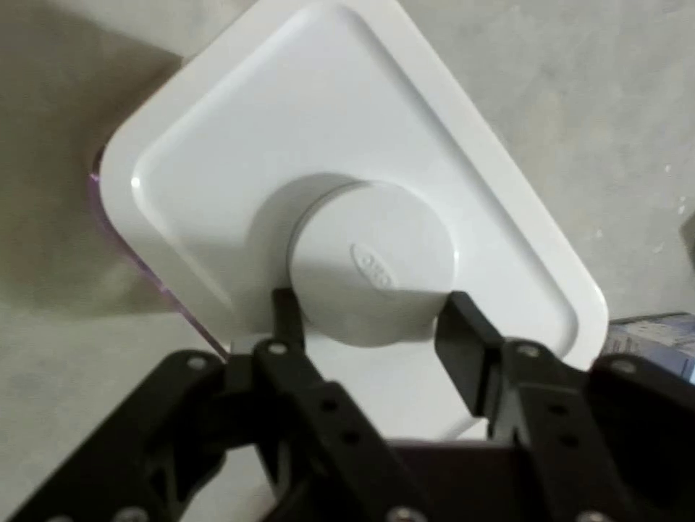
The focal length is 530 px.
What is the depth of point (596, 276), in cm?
50.0
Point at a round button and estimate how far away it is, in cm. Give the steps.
Pixel: (372, 254)
Endpoints: (289, 264), (455, 264)
Size in the image = 455 - 289 = 166 px
Actual size ≈ 4.9 cm
Distance from the camera = focal length · actual size / size in the image = 530 · 4.9 / 166 = 15.6 cm
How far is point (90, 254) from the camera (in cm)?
31.5
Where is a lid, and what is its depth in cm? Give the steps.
Pixel: (308, 169)
Endpoints: (217, 339), (490, 131)
Size in the image = √((490 - 217)² + (339 - 131)²) = 343 px
Actual size ≈ 10.6 cm
Distance from the camera = focal length · actual size / size in the image = 530 · 10.6 / 343 = 16.4 cm
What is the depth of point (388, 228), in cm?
15.4
